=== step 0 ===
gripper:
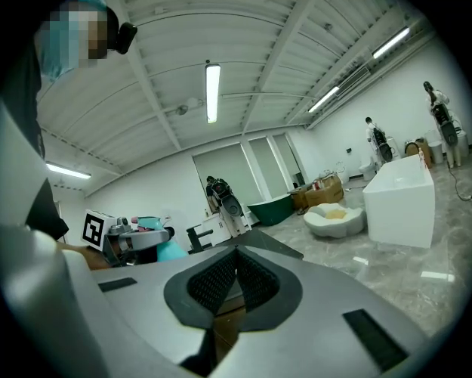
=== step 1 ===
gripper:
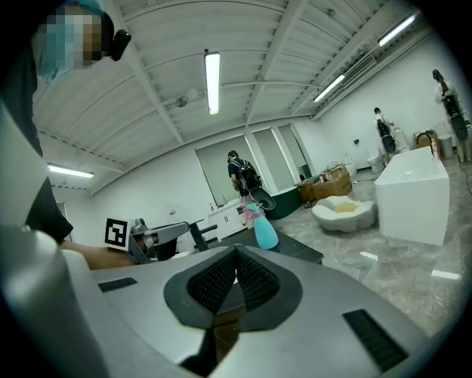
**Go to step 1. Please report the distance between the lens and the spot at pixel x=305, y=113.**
Approximately 3.38 metres.

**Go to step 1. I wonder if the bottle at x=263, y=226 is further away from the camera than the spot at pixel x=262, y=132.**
No.

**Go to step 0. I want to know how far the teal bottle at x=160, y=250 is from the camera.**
Its depth is about 0.19 metres.

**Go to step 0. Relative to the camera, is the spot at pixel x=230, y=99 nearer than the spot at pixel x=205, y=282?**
No.

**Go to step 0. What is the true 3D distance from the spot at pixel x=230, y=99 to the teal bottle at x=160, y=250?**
They're about 2.74 metres apart.

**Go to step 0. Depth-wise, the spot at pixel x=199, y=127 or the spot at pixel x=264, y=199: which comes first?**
The spot at pixel x=199, y=127 sits closer.

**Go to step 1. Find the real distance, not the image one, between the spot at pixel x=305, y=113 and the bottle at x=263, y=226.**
About 4.82 metres.

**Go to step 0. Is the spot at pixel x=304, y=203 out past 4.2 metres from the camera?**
No.

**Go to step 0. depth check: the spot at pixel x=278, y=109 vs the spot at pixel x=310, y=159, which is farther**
That would be the spot at pixel x=310, y=159.

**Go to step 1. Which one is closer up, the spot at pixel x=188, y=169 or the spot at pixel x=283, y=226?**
The spot at pixel x=283, y=226, by the look of it.

